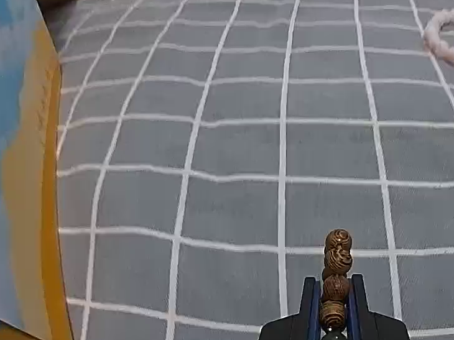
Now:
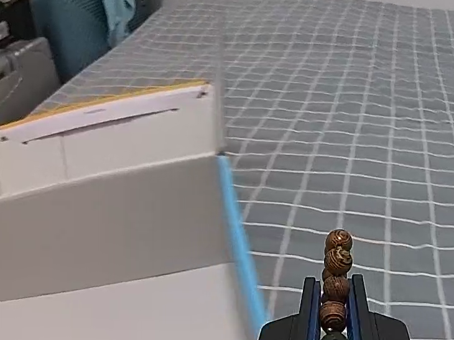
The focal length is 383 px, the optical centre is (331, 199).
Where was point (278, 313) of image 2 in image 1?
[77, 111]
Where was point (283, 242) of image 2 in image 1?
[107, 40]
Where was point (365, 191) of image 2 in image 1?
out of view
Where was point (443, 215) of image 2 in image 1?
out of view
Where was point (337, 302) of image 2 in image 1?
on the gripper
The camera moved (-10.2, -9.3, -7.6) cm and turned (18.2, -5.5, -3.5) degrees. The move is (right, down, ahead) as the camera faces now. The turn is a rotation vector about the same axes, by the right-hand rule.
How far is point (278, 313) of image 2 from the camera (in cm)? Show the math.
In image 1: (77, 111)
Lens distortion: too large to triangulate
Estimated depth ≈ 31.0 cm
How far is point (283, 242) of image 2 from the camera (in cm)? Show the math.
In image 1: (107, 40)
Lens distortion: too large to triangulate
Estimated depth ≈ 37.2 cm
